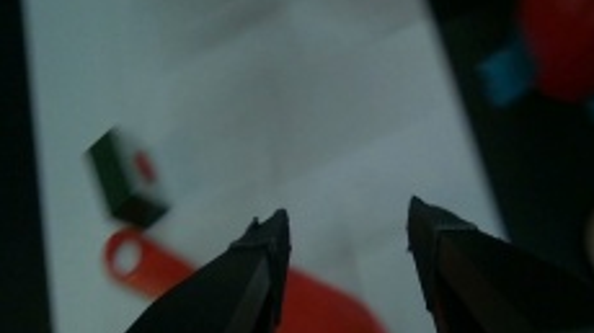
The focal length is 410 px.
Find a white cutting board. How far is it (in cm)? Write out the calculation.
Location: (264, 45)
Endpoints: (41, 199), (478, 160)
Size in pixels = √((478 − 41)² + (199 − 160)²) = 439 px
Actual size ≈ 28.2 cm
Depth = focal length × actual size / size in pixels = 410 × 28.2 / 439 = 26.3 cm
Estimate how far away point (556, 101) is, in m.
0.229
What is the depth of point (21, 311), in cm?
25.7
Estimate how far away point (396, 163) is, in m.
0.236
